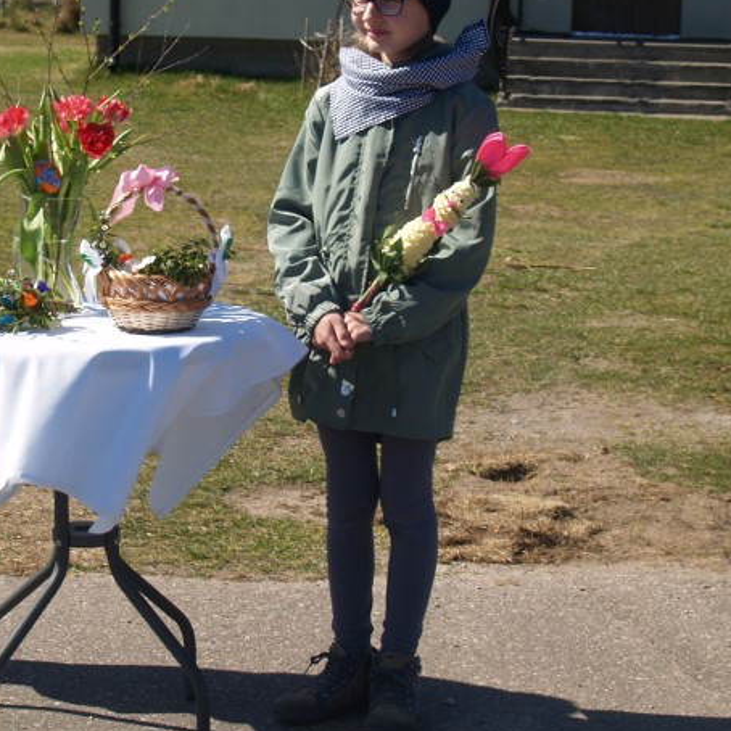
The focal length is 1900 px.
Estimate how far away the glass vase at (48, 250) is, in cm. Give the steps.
Edges: (74, 196), (72, 307)
Physical size: about 28.1 cm
Apparent size = sqrt((74 - 72)^2 + (307 - 196)^2) = 111 px
Distance = focal length * physical size / apparent size = 1900 * 28.1 / 111 = 481.0 cm
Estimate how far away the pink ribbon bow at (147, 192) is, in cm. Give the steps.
Edges: (106, 218), (175, 170)
Physical size: about 20.8 cm
Apparent size = sqrt((175 - 106)^2 + (218 - 170)^2) = 84 px
Distance = focal length * physical size / apparent size = 1900 * 20.8 / 84 = 470.5 cm
